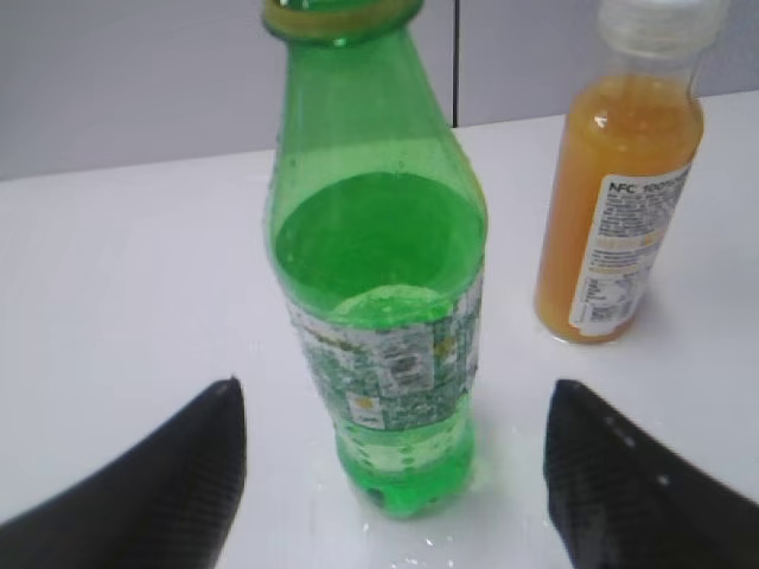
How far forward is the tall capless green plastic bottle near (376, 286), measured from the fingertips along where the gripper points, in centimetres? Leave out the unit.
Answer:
3.5
